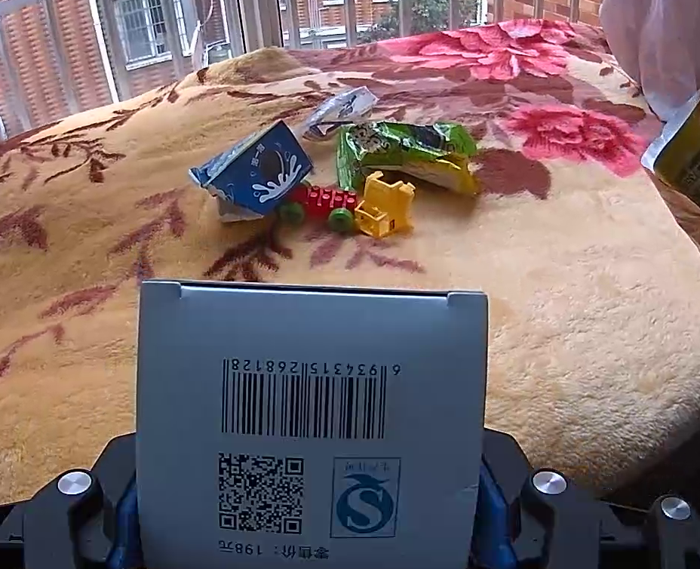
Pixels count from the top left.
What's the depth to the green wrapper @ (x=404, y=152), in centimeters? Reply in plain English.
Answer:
The camera is 38.1 centimetres from the green wrapper @ (x=404, y=152).
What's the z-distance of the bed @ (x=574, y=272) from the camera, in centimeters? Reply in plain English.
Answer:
I'd estimate 28.8 centimetres.
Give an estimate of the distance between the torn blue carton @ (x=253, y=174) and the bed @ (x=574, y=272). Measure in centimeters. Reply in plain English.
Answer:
Just about 23.8 centimetres.
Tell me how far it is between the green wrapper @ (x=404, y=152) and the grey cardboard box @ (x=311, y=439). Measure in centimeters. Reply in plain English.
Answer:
My estimate is 34.0 centimetres.
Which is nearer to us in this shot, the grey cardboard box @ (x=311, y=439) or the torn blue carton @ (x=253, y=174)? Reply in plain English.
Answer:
The grey cardboard box is in front.
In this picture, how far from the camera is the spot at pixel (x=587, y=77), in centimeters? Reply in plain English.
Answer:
The camera is 64.3 centimetres from the spot at pixel (x=587, y=77).
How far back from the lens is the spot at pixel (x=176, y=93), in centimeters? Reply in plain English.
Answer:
Roughly 60.0 centimetres from the viewpoint.
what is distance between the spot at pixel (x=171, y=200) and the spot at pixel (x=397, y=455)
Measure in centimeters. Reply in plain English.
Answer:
Around 36.1 centimetres.
